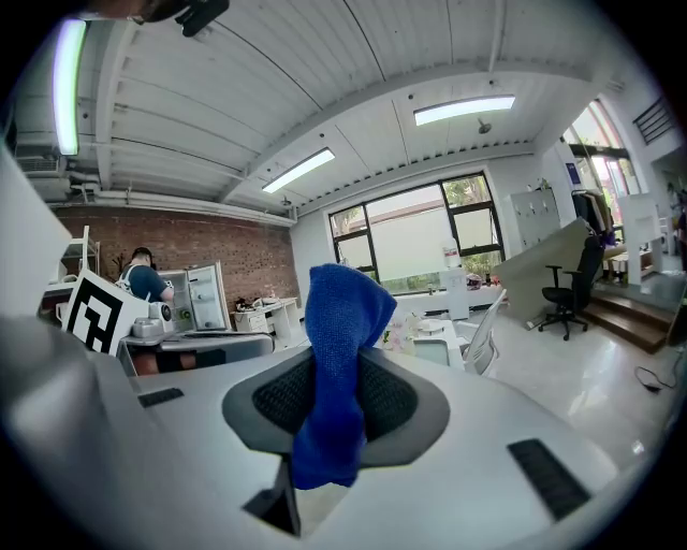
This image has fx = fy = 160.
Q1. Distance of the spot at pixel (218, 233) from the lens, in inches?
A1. I'd estimate 101.2 inches.

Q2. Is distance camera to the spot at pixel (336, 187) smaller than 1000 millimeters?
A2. no

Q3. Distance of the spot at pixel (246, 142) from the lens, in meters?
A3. Depth: 1.567 meters.

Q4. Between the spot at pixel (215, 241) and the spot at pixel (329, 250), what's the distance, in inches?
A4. Best guess: 93.2 inches.

